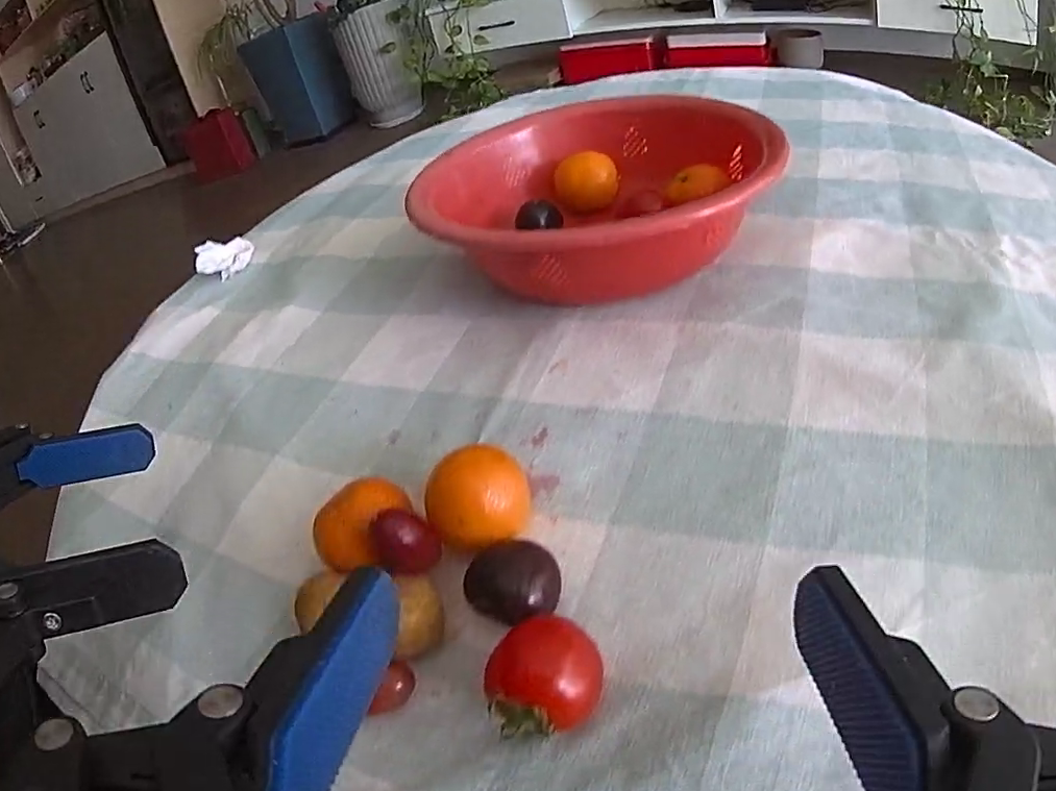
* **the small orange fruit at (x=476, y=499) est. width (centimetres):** 3.5
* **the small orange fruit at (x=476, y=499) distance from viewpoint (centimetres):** 19.7
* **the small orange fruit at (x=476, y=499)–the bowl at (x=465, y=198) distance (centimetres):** 21.2
